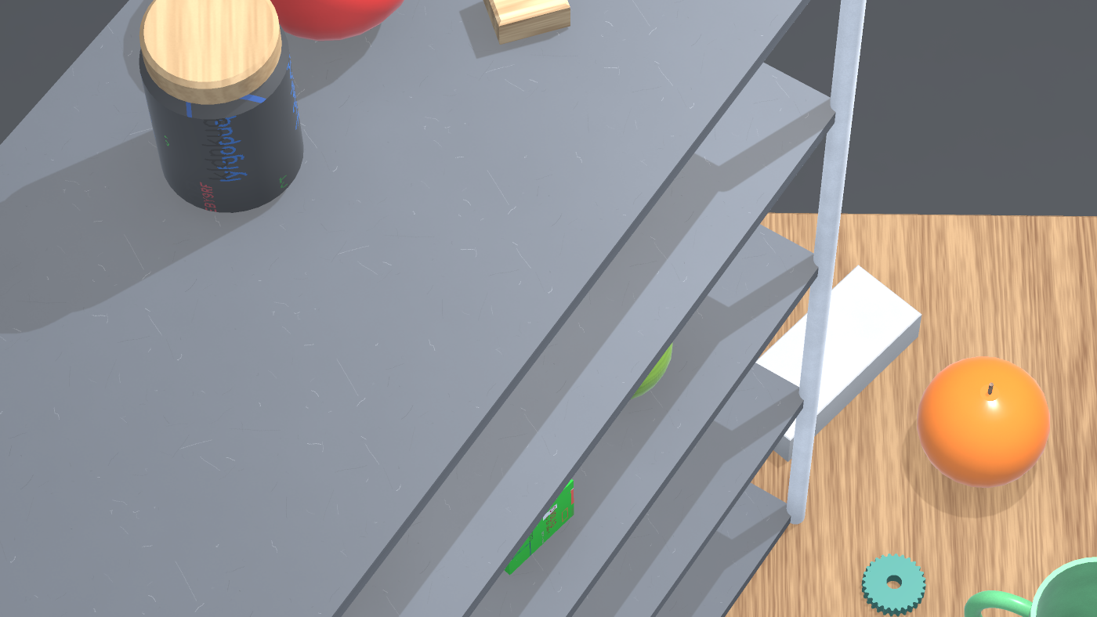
> What's the camera depth reading for pixel (161, 270) in centimeters? Just the number.
132
> Please report the distance between the lens and the gear at (888, 595). In centimeters, please. Just the number.
188
> Depth estimate for the jar at (221, 101), please. In centimeters, please. Just the number.
126
> Estimate how far the gear at (888, 595) lies from pixel (67, 582) in the physical scene. In centimeters, please. Just the number.
74
